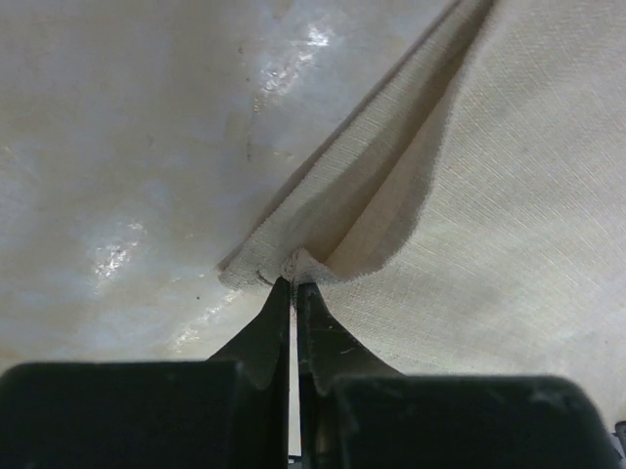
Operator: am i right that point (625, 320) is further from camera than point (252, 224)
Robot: yes
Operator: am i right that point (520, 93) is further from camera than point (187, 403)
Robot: yes
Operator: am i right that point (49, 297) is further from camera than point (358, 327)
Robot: no
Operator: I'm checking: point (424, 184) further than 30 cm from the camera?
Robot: no
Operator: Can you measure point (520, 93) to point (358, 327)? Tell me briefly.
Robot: 12.1 cm or so.
